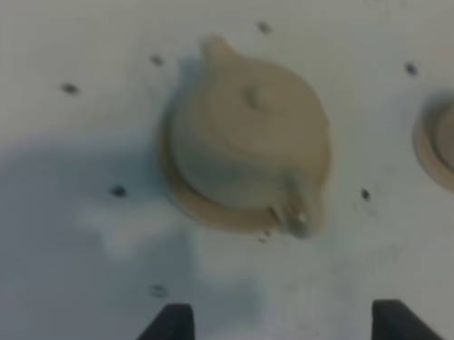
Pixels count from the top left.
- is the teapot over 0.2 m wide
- No.
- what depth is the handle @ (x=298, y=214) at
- About 0.305 m.
